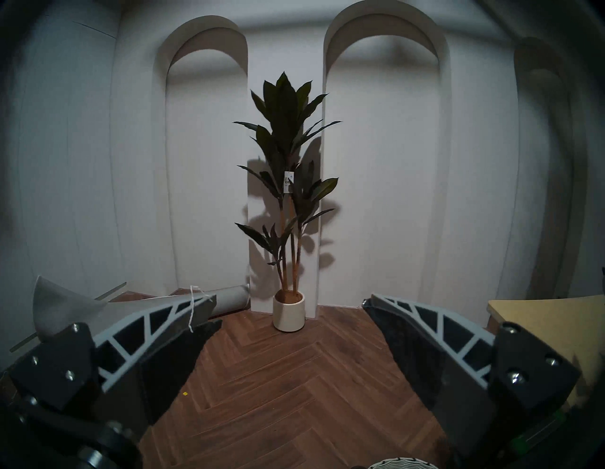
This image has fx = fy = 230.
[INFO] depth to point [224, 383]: 1076 millimeters.
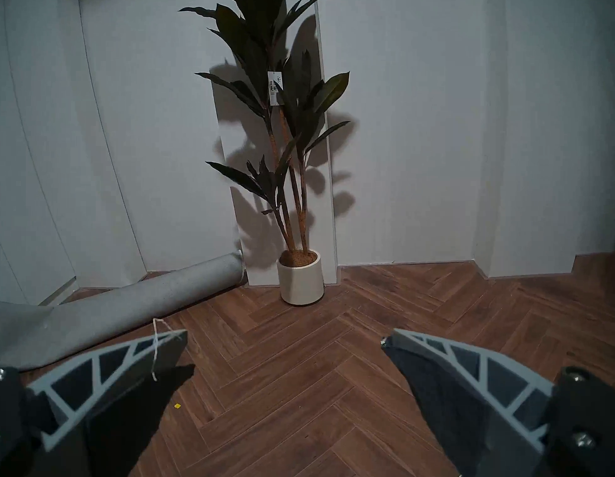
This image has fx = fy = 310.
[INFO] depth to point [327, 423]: 881 millimeters.
